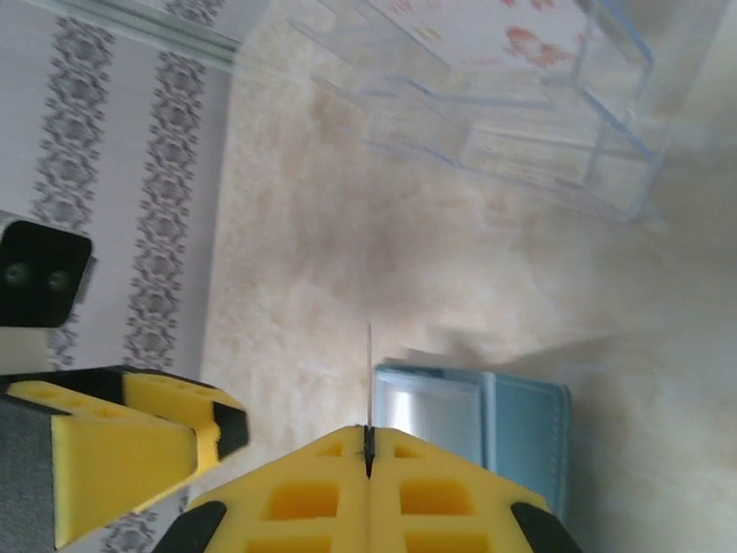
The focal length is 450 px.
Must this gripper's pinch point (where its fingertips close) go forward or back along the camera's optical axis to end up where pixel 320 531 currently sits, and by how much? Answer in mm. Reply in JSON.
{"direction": "back", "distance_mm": 36}

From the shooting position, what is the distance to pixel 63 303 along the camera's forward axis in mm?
193

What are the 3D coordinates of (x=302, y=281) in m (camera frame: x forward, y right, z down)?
(0.393, -0.057, 0.000)

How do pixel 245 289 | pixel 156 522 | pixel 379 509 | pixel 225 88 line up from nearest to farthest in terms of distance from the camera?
pixel 379 509 < pixel 245 289 < pixel 156 522 < pixel 225 88

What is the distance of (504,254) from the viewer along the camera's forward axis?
20.4cm

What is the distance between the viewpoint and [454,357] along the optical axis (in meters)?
0.225

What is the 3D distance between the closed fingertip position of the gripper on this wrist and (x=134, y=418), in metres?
0.090

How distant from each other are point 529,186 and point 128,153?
2.171 ft

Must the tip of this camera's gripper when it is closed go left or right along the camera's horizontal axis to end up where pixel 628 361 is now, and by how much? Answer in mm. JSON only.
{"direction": "right", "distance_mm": 88}

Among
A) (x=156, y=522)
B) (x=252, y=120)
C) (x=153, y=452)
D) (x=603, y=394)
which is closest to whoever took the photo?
(x=153, y=452)

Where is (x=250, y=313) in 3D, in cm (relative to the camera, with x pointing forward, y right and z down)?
(50.7, -13.2, 3.6)

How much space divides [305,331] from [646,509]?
0.276m

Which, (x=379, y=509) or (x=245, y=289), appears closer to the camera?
(x=379, y=509)

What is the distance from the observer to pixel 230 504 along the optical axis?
0.063 m

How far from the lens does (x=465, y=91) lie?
0.237 m

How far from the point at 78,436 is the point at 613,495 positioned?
6.69 inches

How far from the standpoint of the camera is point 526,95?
0.202m

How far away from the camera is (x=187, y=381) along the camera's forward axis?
210 millimetres

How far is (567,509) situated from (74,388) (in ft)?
0.668

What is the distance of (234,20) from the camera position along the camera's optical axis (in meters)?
0.662

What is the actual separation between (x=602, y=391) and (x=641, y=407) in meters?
0.014

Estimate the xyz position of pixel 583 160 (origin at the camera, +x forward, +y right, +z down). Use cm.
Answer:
(17.5, 8.3, -4.7)

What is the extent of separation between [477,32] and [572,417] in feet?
0.478

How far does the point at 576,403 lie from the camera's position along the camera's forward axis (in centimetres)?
16.7

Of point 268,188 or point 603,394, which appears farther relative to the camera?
point 268,188

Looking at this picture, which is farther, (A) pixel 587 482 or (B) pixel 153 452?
(A) pixel 587 482

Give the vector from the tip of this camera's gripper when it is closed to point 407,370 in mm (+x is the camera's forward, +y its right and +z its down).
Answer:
(156, 20, 13)
